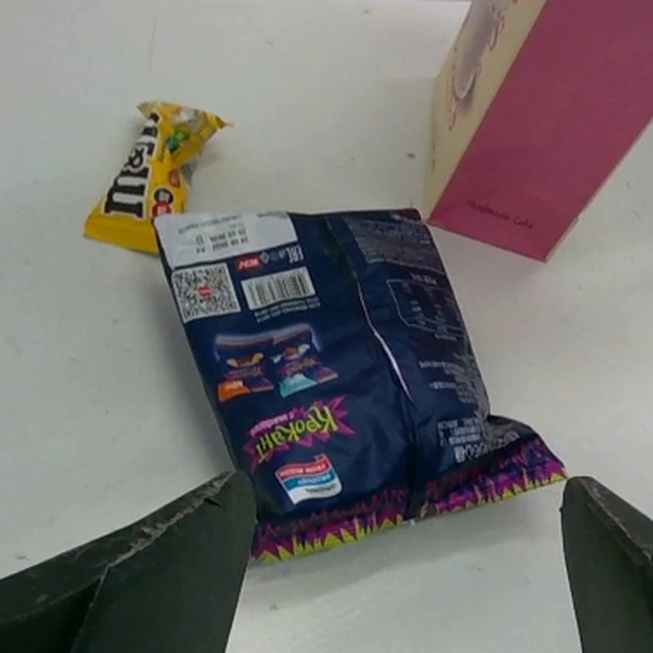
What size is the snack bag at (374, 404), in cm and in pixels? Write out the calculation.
Actual size ~ 18.9 cm
Opposite edges: (315, 216), (411, 520)
Size in pixels = sqrt((411 - 315)**2 + (520 - 216)**2) = 319 px
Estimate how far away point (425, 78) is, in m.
0.643
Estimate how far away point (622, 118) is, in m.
0.456
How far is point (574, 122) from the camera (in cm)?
46.1
